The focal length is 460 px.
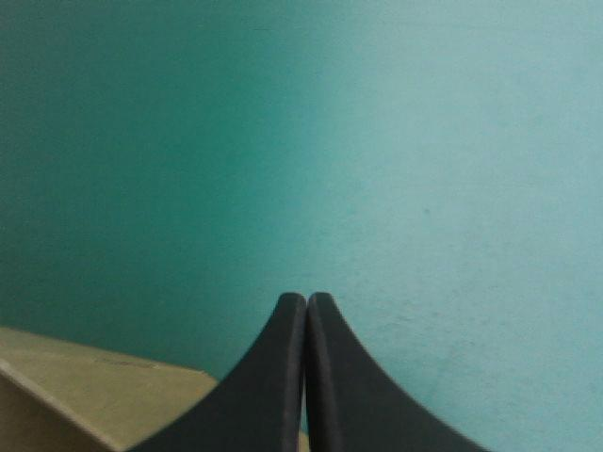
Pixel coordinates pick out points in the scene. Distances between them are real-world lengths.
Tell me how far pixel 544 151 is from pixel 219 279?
241mm

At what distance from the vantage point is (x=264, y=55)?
0.38 metres

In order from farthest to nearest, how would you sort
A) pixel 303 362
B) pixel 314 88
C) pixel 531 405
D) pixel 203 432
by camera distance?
pixel 314 88 > pixel 531 405 > pixel 303 362 > pixel 203 432

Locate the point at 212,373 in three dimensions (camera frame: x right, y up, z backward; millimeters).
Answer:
(-57, -110, -302)

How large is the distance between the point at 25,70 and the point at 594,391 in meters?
0.49

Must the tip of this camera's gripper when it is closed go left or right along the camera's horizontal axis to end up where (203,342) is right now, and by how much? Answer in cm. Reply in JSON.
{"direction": "left", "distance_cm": 6.6}

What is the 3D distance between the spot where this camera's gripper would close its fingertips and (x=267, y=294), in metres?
0.20

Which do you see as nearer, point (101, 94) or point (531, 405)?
point (531, 405)

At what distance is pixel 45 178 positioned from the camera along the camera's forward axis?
1.224 ft

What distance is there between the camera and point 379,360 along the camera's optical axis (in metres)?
0.29

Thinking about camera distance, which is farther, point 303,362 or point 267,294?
point 267,294

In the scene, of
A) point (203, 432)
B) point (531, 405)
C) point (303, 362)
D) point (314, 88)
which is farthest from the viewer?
point (314, 88)

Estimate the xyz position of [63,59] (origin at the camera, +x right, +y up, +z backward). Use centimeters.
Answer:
(-20.5, 12.5, -40.8)

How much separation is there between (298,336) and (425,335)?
0.22m

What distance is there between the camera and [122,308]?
328mm

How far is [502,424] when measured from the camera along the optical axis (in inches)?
10.56

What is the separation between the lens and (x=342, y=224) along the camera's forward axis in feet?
1.07

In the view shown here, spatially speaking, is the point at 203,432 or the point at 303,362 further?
the point at 303,362

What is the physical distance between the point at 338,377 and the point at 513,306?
0.25m

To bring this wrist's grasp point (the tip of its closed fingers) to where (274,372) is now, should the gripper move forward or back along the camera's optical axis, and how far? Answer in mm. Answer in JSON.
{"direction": "back", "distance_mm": 41}

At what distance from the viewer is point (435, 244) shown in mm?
311

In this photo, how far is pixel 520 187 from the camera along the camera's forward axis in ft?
1.04

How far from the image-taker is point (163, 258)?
1.105 ft

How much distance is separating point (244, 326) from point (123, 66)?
0.24 m

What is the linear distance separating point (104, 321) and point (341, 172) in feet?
0.65

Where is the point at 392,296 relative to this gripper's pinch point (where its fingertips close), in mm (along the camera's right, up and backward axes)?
(59, -28, -181)

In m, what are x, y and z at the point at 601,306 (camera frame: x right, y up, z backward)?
(0.181, -0.062, -0.282)
